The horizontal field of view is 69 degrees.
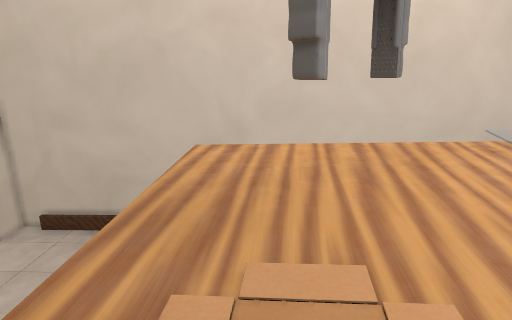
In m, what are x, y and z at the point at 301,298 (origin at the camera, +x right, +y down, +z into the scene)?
(0.041, 0.124, 0.334)

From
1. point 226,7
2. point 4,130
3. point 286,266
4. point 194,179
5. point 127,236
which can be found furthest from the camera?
point 4,130

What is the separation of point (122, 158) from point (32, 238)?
0.704 metres

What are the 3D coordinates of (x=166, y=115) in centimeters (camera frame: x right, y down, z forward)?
(-49.5, -24.6, 206.5)

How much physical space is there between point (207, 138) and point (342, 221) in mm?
1635

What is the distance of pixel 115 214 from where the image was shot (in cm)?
225.6

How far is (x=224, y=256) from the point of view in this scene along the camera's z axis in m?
0.422

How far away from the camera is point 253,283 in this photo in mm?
359

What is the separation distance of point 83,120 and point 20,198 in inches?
26.59

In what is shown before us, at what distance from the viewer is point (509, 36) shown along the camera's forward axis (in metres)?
1.804

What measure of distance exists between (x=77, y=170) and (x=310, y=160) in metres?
1.824

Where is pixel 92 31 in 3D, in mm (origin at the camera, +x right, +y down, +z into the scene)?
(-868, -682, 1981)

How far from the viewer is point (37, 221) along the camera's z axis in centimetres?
231.9

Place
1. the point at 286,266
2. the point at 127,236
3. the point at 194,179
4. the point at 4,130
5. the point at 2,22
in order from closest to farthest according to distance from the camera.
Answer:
the point at 286,266, the point at 127,236, the point at 194,179, the point at 2,22, the point at 4,130

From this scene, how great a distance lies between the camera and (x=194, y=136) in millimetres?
2082

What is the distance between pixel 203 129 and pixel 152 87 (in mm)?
355

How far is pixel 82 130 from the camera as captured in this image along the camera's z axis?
213.4 centimetres

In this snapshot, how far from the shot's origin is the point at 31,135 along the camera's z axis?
217.1 centimetres

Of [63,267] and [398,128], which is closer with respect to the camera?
[63,267]

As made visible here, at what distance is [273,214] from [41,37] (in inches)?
80.14

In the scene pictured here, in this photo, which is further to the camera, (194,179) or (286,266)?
(194,179)

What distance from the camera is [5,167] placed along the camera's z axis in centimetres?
219.3

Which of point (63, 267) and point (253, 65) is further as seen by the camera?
point (253, 65)
